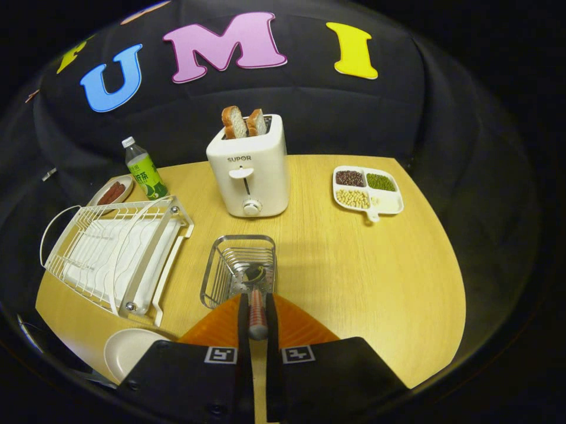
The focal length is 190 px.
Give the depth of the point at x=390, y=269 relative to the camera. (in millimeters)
271 millimeters
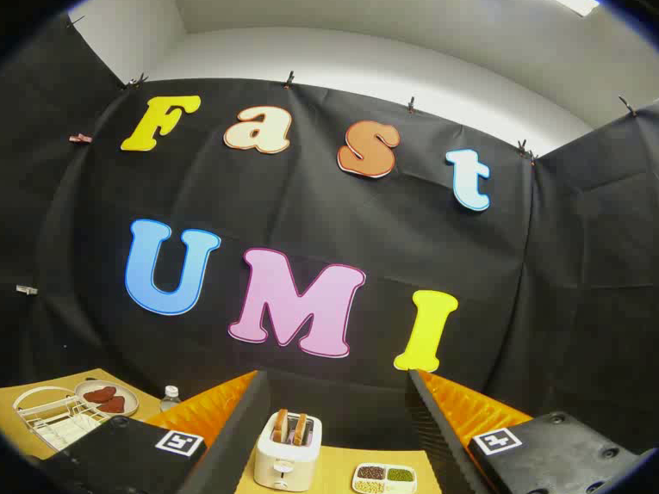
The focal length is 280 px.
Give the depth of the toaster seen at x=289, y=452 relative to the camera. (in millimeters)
385 millimeters
